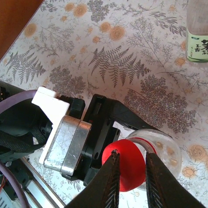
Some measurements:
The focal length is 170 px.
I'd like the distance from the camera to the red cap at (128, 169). 0.098 meters
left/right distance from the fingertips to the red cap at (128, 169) Left by 0.003 meters
